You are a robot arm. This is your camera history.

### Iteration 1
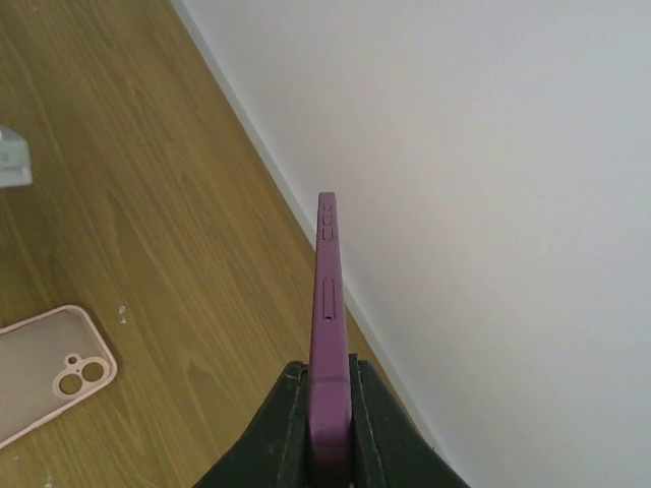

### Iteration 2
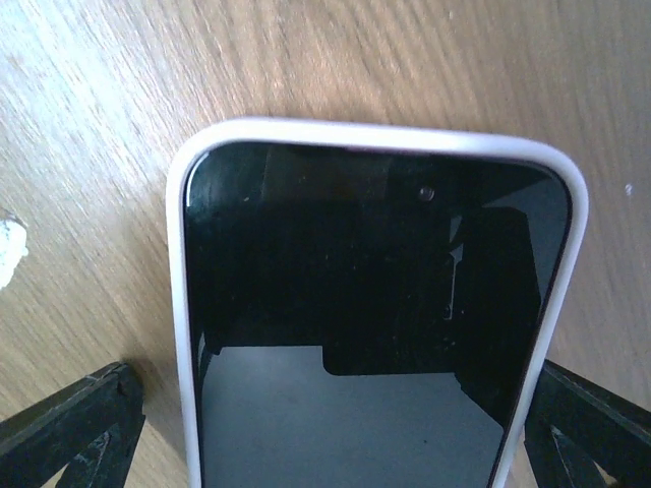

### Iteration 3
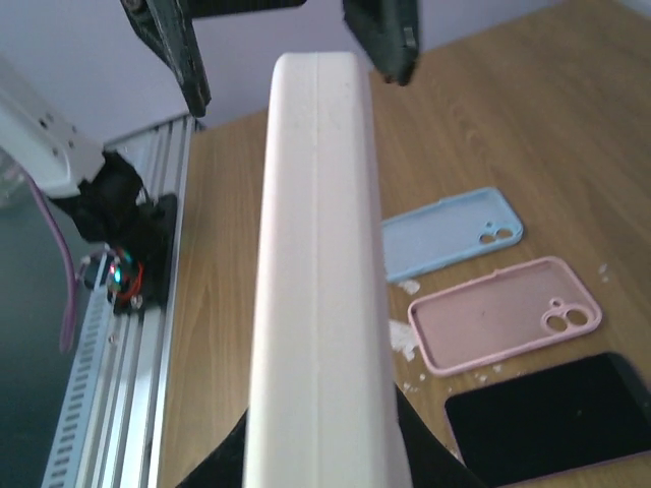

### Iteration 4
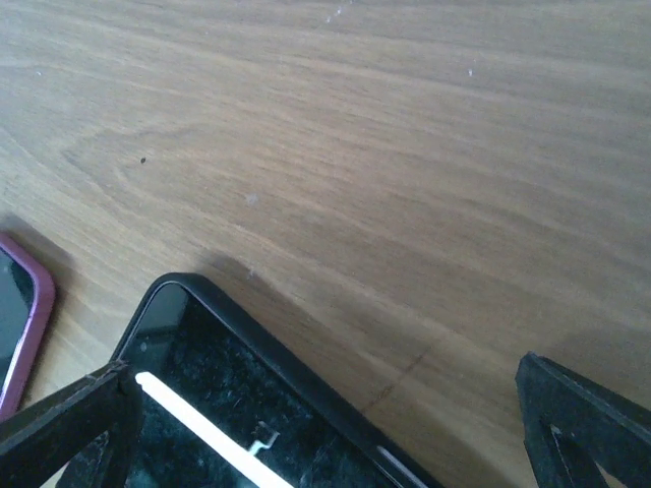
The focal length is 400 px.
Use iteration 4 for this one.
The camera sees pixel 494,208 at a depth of 10.3 cm.
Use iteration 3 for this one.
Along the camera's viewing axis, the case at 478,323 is 35.8 cm out.
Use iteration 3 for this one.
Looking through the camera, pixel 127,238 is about 48.6 cm away.
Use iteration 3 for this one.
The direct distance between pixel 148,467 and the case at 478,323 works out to 33.6 cm.
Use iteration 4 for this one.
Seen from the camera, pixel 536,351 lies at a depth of 9.6 cm.
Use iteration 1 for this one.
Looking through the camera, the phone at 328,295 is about 10.4 cm away.
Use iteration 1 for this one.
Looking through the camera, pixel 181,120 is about 50.2 cm away.
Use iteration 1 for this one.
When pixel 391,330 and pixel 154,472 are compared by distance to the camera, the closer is pixel 154,472.
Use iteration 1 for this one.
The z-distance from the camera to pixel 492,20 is 35.8 cm.
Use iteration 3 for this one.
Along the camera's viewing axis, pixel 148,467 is 37.2 cm out.
